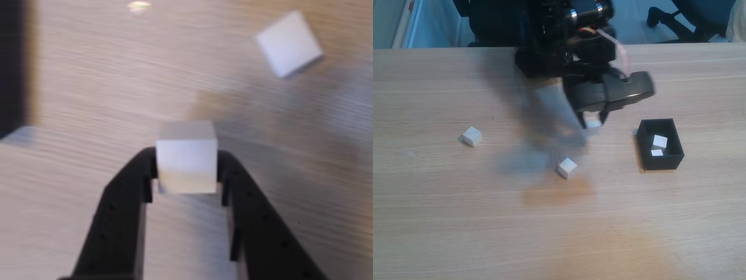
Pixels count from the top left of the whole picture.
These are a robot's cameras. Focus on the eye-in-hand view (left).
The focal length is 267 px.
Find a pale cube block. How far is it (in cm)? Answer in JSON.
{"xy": [186, 156], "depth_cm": 12.0}
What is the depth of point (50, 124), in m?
0.20
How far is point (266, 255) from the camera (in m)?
0.07
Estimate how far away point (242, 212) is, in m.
0.09
